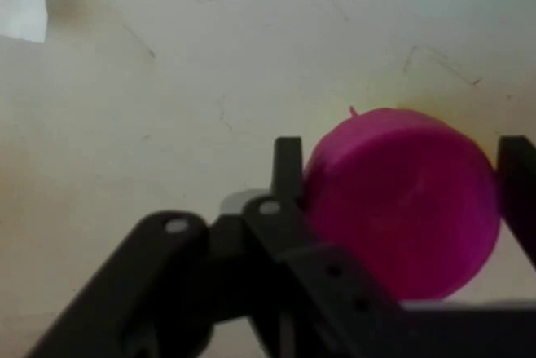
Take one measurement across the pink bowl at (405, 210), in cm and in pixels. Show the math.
Physical size ~ 6.3 cm
Edge pixels: (328, 132), (485, 262)
Size in the image = sqrt((485 - 328)**2 + (262 - 132)**2) = 204 px
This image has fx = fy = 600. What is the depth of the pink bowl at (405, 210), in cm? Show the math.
Depth = focal length * physical size / size in the image = 600 * 6.3 / 204 = 18.5 cm
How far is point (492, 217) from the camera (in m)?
0.180
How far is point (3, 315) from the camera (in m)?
0.260
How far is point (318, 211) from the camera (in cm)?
17.2
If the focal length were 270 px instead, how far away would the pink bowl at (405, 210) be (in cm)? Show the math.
Depth = focal length * physical size / size in the image = 270 * 6.3 / 204 = 8.3 cm
